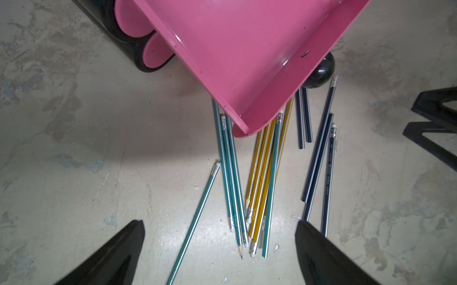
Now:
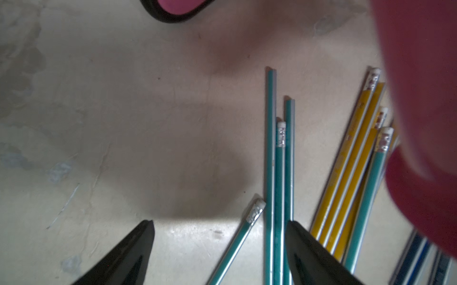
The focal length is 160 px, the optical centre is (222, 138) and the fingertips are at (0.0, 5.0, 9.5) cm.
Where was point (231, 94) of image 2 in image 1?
[192, 105]
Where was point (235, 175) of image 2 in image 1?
[201, 150]
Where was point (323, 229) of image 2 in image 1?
[255, 173]
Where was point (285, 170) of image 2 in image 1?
[228, 142]
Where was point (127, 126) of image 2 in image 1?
[134, 132]
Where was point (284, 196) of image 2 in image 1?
[230, 157]
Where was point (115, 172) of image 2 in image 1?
[130, 160]
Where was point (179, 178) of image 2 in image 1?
[169, 157]
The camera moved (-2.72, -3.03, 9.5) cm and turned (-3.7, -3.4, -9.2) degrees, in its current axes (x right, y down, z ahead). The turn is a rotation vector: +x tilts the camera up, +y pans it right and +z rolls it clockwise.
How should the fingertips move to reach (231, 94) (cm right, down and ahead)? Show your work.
In image 1: (192, 105)
Lens distortion: small
Without the rotation = (192, 105) rotated by (3.7, 3.4, 9.2) degrees = (208, 91)
Shift in x = 208 - 231 = -23 px
Pixels from centre = 208 - 222 = -14 px
Depth = (focal length × move right - pixels from centre × move ahead) / shift = (160 × (-2.72) - (-14) × 9.5) / (-23) = (-435.2 - (-133)) / (-23) = -302.2 / (-23) = 13.1 cm
Right of the camera ≈ 0.7 cm
Down from the camera ≈ -3.4 cm
From the fingertips = (right, down, depth) - fingertips = (0.7, -3.4, 13.1) - (0.0, 5.0, 9.5) = (0.7, -8.4, 3.6) cm
Would the fingertips close on that exact spot? no
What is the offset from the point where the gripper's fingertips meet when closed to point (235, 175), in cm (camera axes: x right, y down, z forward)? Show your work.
In image 1: (201, 150)
Lens distortion: small
Without the rotation = (201, 150) rotated by (3.7, 3.4, 9.2) degrees = (210, 137)
Shift in y = 137 - 175 = -38 px
Pixels from centre = 137 - 138 = -1 px
Depth = (focal length × move down - pixels from centre × move ahead) / shift = (160 × (-3.03) - (-1) × 9.5) / (-38) = (-484.8 - (-9.5)) / (-38) = -475.3 / (-38) = 12.5 cm
Right of the camera ≈ 1.0 cm
Down from the camera ≈ 2.7 cm
From the fingertips = (right, down, depth) - fingertips = (1.0, 2.7, 12.5) - (0.0, 5.0, 9.5) = (1.0, -2.3, 3.0) cm
Would the fingertips close on that exact spot? no
